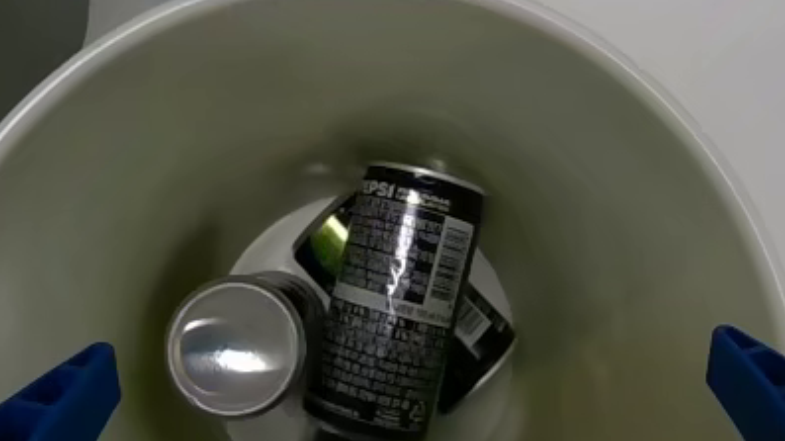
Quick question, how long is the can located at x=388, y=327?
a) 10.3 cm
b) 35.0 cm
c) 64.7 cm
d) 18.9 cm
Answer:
a
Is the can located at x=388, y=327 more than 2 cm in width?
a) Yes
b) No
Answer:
a
